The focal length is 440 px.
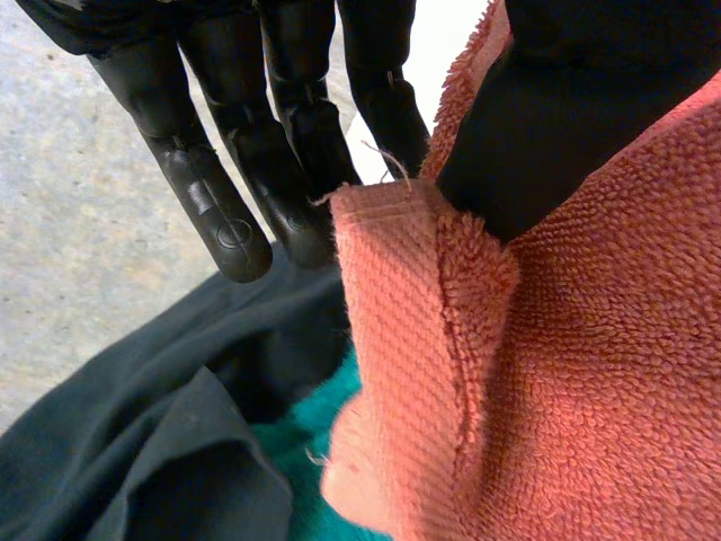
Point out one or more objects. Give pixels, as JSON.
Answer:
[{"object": "orange towel", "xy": [586, 373]}]

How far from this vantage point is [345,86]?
56.9 cm

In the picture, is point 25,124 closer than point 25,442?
No

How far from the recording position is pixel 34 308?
0.485 meters

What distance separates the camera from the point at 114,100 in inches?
18.85

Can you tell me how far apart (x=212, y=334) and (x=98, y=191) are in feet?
1.188

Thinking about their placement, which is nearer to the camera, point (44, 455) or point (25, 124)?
point (44, 455)

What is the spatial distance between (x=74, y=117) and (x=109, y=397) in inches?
14.99

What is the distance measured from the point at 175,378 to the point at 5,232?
391mm

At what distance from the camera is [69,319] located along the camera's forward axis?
50.0cm

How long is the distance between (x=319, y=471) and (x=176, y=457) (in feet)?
0.174

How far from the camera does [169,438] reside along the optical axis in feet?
0.472

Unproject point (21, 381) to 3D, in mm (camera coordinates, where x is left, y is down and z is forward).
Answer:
(382, 121, 493)

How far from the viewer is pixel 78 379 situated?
0.236 meters

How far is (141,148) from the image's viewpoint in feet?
1.627

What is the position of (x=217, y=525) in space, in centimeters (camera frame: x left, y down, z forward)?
(5.1, 8.9, 15.4)

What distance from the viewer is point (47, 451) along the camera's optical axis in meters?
0.218

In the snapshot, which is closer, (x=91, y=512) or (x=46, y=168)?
(x=91, y=512)
